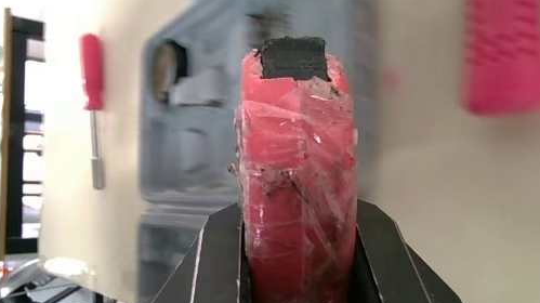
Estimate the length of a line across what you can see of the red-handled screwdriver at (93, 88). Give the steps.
Actual size: about 16.7 cm
Edges: (90, 33), (101, 189)
Apparent size = sqrt((101 - 90)^2 + (189 - 33)^2) = 156 px
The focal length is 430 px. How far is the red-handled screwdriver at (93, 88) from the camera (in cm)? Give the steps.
Distance from the camera = focal length * actual size / apparent size = 430 * 16.7 / 156 = 46.0 cm
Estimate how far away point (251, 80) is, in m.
0.071
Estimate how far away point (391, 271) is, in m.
0.065
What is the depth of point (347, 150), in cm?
6.5
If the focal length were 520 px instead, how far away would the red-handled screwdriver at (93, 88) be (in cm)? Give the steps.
Distance from the camera = focal length * actual size / apparent size = 520 * 16.7 / 156 = 55.7 cm
